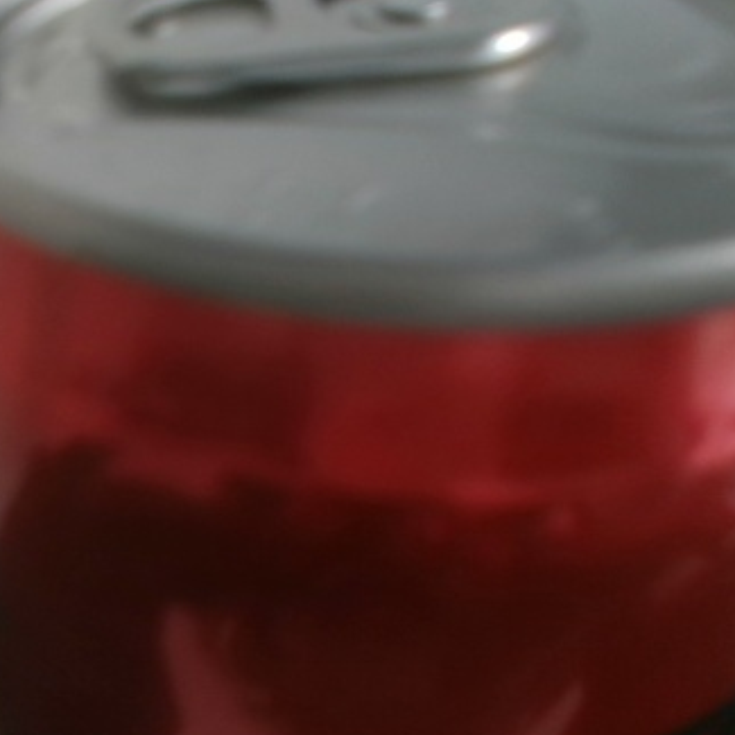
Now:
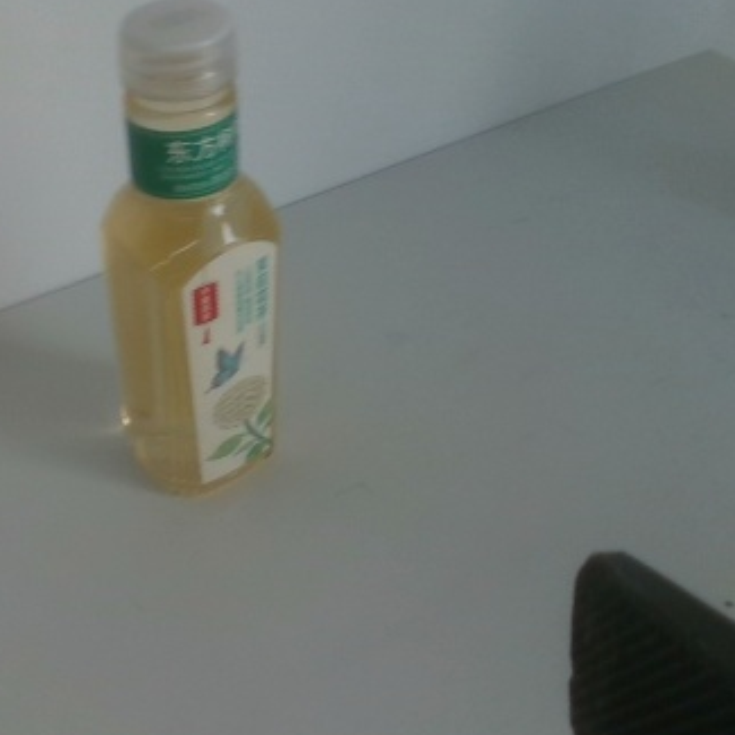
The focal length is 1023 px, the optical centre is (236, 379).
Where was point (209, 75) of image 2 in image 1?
out of view
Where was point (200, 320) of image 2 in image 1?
out of view
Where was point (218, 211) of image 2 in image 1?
out of view
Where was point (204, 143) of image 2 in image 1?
out of view
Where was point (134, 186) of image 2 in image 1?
out of view
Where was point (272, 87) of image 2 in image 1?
out of view
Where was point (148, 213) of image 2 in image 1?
out of view
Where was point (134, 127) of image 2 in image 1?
out of view
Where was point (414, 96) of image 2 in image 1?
out of view
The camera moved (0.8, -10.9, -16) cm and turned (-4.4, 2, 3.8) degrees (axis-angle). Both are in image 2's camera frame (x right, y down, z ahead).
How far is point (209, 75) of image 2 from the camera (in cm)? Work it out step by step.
Match in image 1: out of view, so can't triangulate
Depth by eye ≈ 33.5 cm
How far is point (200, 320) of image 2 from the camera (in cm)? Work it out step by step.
Match in image 1: out of view, so can't triangulate
Depth by eye ≈ 39.3 cm
